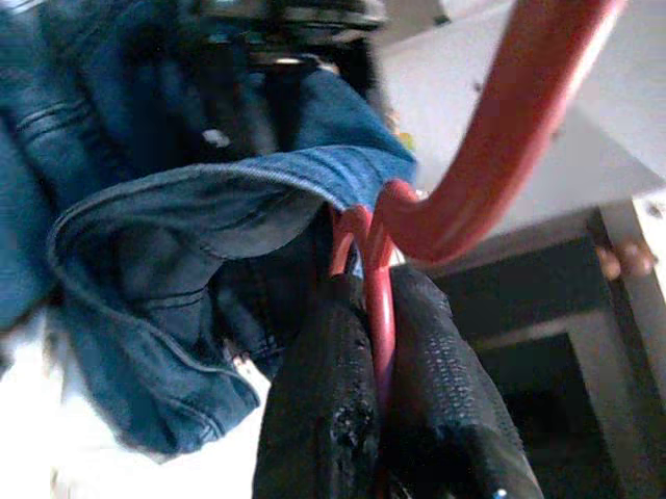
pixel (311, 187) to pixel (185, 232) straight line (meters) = 0.074
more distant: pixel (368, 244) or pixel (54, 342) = pixel (54, 342)
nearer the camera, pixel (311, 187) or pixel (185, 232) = pixel (311, 187)
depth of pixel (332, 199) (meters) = 0.108
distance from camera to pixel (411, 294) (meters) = 0.073
